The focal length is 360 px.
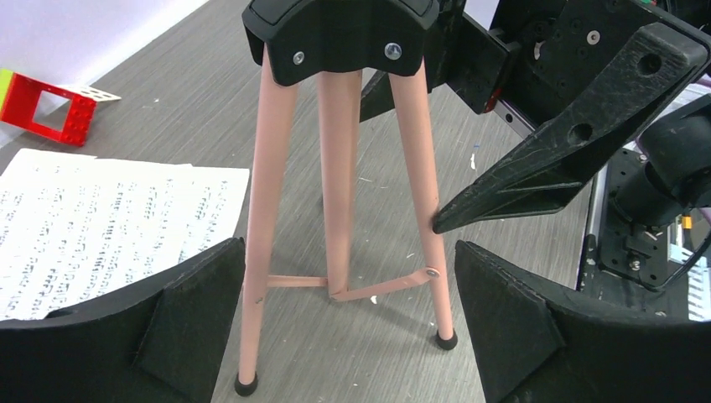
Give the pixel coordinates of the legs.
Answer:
[340, 167]

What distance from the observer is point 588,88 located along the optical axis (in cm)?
15.0

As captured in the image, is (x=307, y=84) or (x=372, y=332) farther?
(x=307, y=84)

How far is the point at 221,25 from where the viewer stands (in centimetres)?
62.5

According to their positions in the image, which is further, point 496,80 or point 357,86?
point 496,80

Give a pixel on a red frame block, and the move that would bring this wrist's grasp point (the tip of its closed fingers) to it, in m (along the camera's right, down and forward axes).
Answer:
[38, 104], offset (-0.424, -0.151, 0.333)

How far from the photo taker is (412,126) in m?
0.156

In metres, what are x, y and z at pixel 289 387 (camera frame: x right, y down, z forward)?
(-0.059, 0.166, 0.326)

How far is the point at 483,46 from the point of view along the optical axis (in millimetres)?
215

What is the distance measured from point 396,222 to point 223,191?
0.211 metres

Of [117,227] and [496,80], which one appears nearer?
[496,80]

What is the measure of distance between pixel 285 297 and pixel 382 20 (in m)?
0.301

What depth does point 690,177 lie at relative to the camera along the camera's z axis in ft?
1.094

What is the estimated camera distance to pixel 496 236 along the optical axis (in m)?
0.420

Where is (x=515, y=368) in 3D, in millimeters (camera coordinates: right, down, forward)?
(42, 43, 95)

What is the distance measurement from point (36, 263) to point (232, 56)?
1.271ft

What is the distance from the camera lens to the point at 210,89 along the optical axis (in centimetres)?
53.6

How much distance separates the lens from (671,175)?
0.347 metres

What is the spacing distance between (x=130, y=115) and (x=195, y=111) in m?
0.089
